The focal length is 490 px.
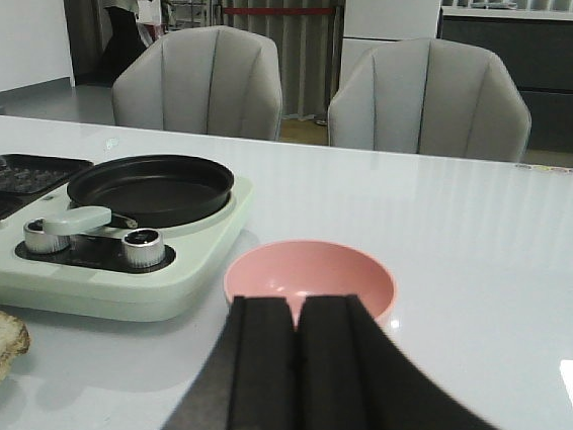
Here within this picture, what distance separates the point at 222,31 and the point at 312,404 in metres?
1.44

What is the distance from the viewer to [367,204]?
666 mm

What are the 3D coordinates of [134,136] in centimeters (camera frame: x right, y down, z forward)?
(-28.6, -14.8, 93.3)

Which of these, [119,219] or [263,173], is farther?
[263,173]

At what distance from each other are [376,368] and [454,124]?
1268mm

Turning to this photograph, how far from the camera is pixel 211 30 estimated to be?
1.39 meters

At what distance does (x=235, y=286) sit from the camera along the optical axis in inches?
15.13

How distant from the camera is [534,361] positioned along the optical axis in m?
0.39

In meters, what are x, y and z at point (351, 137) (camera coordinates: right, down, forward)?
(0.166, -0.198, 1.248)

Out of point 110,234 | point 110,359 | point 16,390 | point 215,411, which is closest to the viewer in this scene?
point 215,411

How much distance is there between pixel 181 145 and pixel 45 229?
0.53 meters

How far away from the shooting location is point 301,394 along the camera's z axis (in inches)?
3.49

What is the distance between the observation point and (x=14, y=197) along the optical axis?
0.51 metres

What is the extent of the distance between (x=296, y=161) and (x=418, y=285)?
1.278 feet

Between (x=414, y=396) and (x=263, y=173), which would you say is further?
(x=263, y=173)

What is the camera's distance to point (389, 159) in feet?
2.77

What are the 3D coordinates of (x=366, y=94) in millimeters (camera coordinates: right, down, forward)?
(206, -309, 1259)

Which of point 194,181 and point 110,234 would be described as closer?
point 110,234

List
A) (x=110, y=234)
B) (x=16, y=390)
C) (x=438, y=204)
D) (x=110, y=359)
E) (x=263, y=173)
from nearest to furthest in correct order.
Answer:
(x=16, y=390) → (x=110, y=359) → (x=110, y=234) → (x=438, y=204) → (x=263, y=173)

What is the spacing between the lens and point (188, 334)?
0.41 meters

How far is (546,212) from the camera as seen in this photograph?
0.65 metres

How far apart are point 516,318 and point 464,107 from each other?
35.97 inches

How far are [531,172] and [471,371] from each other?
1.715 ft
